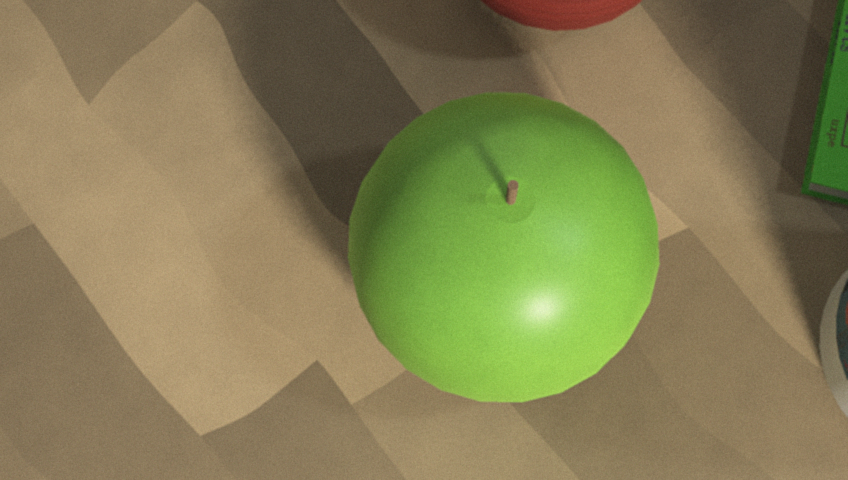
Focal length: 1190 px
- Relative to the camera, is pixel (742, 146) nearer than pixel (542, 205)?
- no
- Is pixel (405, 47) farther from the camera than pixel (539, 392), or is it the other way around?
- pixel (405, 47)
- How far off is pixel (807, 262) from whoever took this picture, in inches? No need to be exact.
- 14 inches
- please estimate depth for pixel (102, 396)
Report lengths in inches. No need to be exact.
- 14 inches
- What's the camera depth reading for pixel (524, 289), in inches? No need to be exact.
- 11 inches
